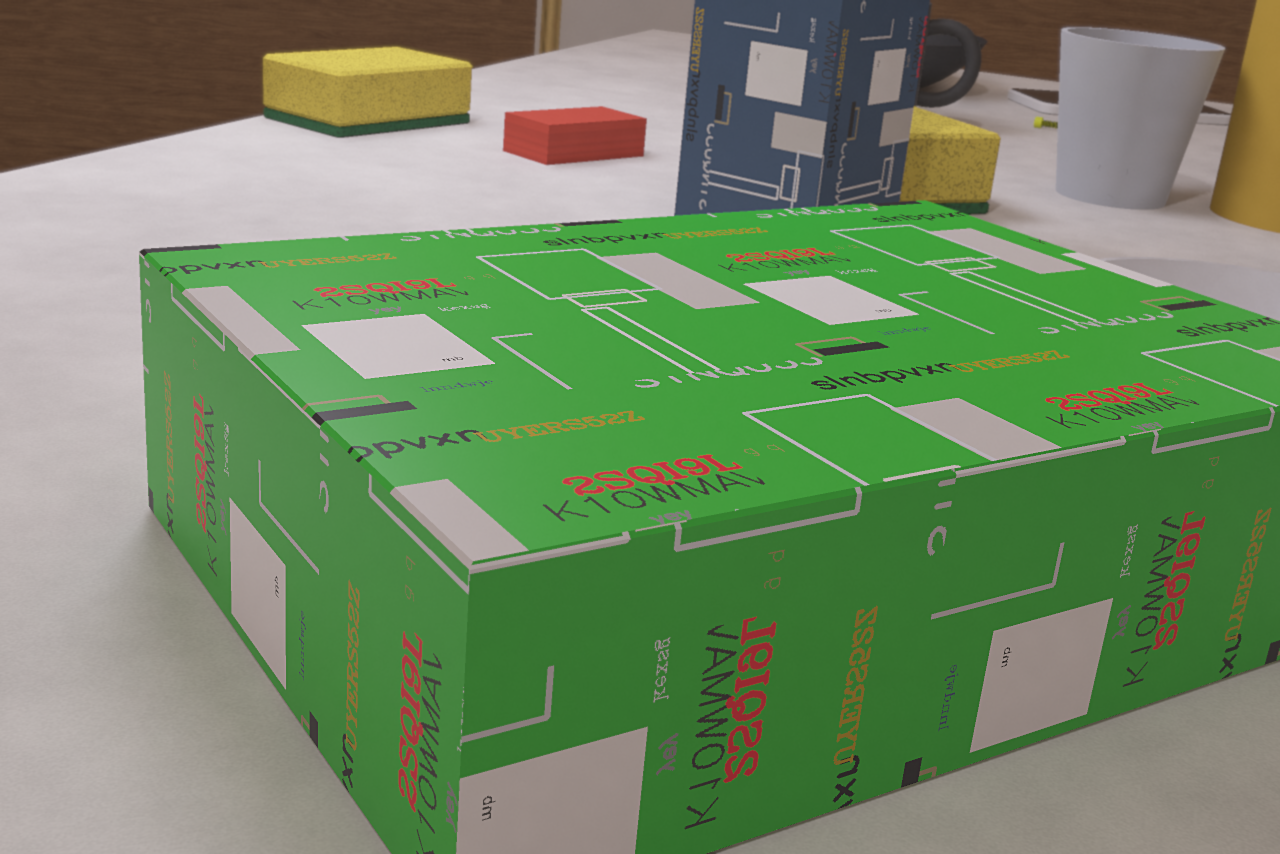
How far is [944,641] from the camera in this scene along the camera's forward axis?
0.257 metres

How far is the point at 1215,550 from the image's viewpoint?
29.4 centimetres

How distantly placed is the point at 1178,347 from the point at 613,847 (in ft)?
0.565

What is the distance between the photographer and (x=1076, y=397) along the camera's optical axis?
0.283 m

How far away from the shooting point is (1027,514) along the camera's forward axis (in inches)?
10.12

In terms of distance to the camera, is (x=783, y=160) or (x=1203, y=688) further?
(x=783, y=160)

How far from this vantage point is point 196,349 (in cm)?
29.5

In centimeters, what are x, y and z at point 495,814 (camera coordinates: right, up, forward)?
(-2.1, -5.6, 21.5)

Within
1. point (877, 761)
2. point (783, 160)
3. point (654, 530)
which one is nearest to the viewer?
point (654, 530)

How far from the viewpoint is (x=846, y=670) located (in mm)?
246

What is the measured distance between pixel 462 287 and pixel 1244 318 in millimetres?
183

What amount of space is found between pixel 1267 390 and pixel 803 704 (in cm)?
12.5

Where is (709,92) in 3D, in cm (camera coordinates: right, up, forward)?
(3.0, 14.3, 63.0)

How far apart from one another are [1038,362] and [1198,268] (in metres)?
0.301

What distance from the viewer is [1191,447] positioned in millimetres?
277

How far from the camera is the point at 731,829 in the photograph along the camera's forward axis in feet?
0.802

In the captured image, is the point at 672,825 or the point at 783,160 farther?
the point at 783,160

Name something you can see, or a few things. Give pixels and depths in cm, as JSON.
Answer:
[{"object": "cup", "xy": [1128, 113], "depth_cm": 75.4}, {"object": "block", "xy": [574, 135], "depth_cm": 76.0}]
